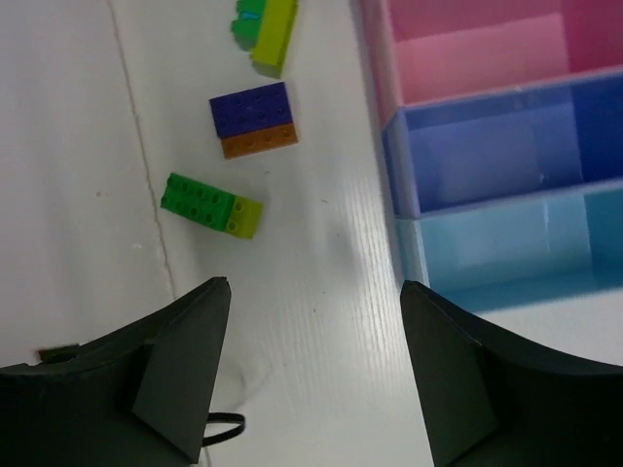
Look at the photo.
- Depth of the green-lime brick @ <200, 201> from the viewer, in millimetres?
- About 304 mm.
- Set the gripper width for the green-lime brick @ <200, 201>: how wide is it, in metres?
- I'd put it at 0.030 m.
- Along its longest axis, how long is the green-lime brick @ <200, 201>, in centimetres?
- About 8.2 cm, I think.
